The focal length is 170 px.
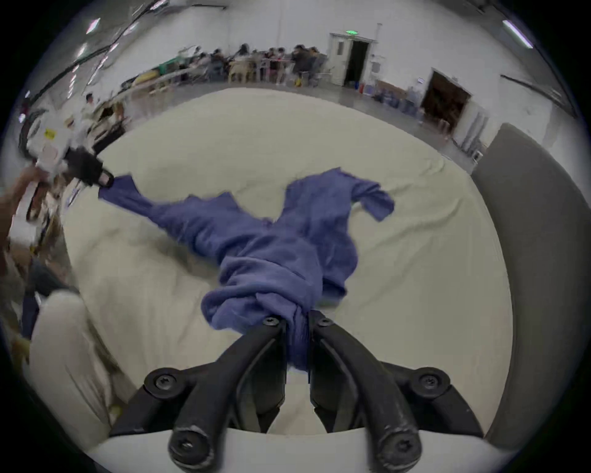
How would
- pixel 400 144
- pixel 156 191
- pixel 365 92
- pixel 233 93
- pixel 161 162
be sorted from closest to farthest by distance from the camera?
1. pixel 156 191
2. pixel 161 162
3. pixel 400 144
4. pixel 233 93
5. pixel 365 92

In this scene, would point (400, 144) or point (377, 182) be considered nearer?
point (377, 182)

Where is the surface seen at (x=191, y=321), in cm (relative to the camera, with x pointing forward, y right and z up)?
(20.1, -14.7, -12.1)

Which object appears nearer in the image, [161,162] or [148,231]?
[148,231]

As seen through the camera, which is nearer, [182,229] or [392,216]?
[182,229]

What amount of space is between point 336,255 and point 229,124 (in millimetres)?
623

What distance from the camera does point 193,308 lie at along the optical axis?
0.212m

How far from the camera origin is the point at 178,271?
0.780ft

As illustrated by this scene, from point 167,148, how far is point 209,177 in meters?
0.299

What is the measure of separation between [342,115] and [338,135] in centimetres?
33.9

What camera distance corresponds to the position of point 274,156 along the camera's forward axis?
0.437 meters

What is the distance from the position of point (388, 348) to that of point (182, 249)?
1.213 ft

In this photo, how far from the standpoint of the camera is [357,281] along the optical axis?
0.266 metres

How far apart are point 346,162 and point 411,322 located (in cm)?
42.7

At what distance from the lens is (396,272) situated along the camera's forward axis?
0.922 feet

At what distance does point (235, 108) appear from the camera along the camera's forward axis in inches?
26.82

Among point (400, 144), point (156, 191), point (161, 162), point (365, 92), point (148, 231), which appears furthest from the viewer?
point (365, 92)

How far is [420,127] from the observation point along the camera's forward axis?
3.321 meters

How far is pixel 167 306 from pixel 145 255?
11.3 centimetres

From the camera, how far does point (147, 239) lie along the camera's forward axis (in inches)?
10.18

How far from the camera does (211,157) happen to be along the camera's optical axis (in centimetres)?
41.5

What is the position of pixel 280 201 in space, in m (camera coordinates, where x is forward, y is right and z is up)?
(0.343, -0.030, 0.069)

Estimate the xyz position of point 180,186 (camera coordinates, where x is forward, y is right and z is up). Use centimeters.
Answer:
(34.5, -27.1, 11.9)
